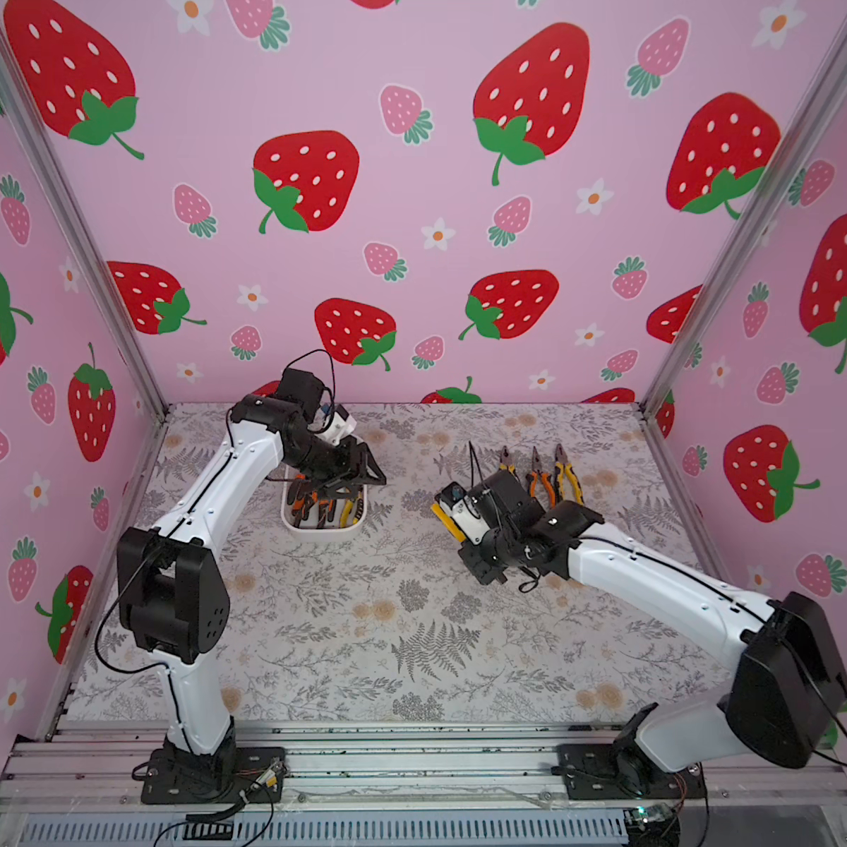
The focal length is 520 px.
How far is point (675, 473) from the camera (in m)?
1.169
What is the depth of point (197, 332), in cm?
110.7
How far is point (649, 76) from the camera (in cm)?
77.0
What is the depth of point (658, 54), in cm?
74.9
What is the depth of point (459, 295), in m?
1.041
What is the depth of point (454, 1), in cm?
71.0
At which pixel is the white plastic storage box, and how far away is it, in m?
(299, 533), 0.972 m
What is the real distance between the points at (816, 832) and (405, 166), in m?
1.165
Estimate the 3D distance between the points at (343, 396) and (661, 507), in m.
0.736
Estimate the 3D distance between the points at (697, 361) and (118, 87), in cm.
116.9
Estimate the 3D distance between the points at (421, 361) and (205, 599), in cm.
81.4
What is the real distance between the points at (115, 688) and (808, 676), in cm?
90.9
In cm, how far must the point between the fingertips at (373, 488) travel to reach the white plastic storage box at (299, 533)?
21.3
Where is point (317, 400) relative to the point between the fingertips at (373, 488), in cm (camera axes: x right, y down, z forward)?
-8.0, -13.3, -9.6
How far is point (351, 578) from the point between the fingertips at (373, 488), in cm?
21.3
